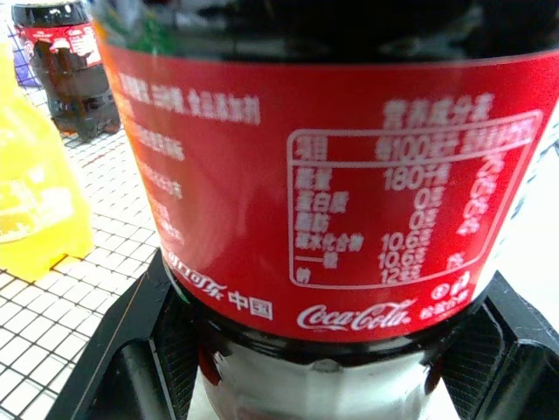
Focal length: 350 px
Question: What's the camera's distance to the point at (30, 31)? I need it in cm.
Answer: 27.5 cm

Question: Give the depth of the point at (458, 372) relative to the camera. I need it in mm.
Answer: 69 mm

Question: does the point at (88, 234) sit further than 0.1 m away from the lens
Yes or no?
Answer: yes

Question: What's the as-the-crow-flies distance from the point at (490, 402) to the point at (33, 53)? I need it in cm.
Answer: 37.4 cm

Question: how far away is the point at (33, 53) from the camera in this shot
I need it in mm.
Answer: 287 mm

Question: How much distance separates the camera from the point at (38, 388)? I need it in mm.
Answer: 154 mm

